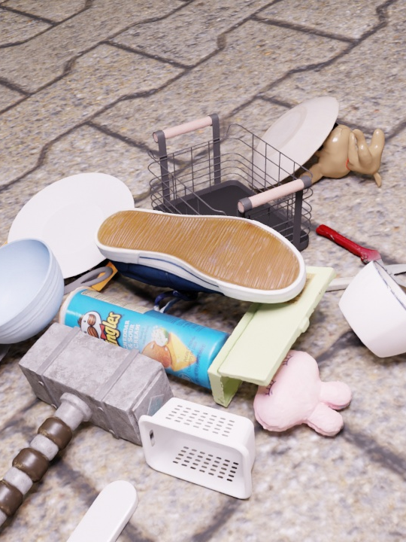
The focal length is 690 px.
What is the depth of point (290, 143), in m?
1.08
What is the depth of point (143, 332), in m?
0.84
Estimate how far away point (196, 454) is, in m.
0.73
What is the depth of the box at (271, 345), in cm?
83.1
